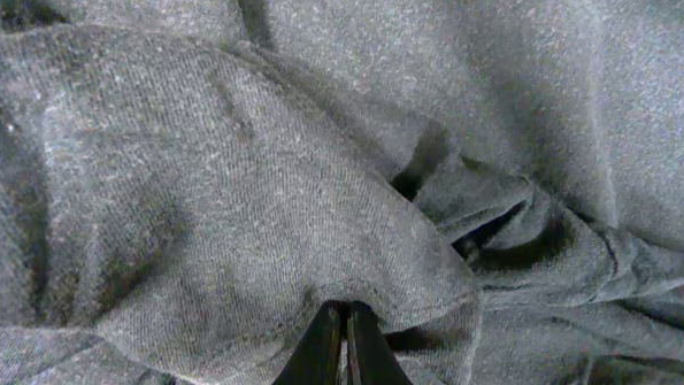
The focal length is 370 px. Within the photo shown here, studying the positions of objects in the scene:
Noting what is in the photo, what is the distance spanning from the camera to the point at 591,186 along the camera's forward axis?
0.369 ft

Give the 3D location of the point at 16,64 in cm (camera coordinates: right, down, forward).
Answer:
(-6.9, -2.7, 7.9)

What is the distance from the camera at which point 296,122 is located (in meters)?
0.089

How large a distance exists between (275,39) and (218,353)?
8.3 cm

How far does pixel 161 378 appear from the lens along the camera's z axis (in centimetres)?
11.4

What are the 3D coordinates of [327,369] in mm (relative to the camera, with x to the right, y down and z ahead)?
(-3, 30, 63)

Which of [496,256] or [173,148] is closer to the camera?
[173,148]

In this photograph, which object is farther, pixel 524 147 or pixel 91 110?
pixel 524 147

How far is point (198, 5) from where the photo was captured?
87 mm

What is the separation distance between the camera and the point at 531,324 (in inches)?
4.89

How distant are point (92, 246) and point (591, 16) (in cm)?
14.3

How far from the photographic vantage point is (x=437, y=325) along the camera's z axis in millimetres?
104

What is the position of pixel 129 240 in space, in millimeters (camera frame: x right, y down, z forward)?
(-52, 12, 92)

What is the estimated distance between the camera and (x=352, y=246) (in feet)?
0.313

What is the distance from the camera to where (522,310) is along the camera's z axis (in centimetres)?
12.2

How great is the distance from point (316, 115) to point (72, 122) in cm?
5.5

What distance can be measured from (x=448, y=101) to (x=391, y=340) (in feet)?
0.228

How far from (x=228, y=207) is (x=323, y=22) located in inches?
2.08

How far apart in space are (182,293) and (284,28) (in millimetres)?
73

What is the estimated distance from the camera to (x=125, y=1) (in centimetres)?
8.7
